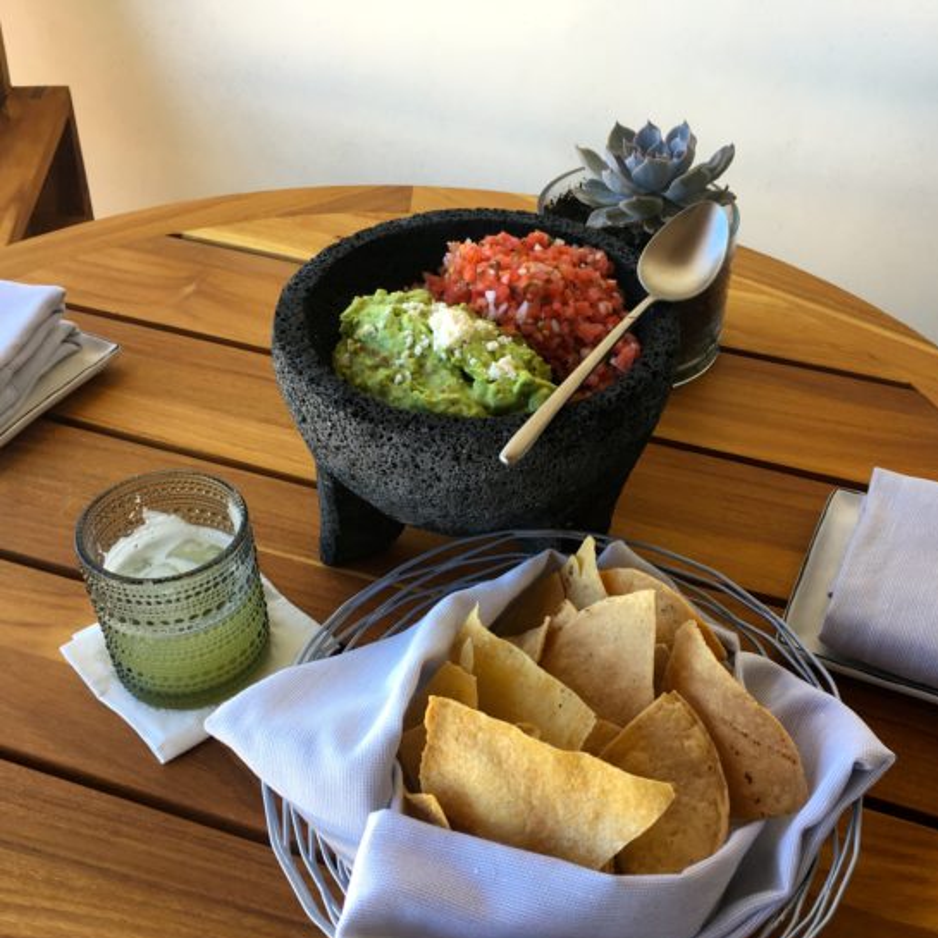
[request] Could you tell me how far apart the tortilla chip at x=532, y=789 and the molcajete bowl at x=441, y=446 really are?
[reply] 17.3 cm
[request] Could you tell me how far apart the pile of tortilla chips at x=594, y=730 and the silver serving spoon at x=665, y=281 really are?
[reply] 27.6 cm
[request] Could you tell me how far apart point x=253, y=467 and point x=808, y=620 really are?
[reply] 32.0 cm
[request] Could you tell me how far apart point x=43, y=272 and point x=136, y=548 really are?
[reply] 35.0 cm
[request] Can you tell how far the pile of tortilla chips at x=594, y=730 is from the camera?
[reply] 75.7 cm
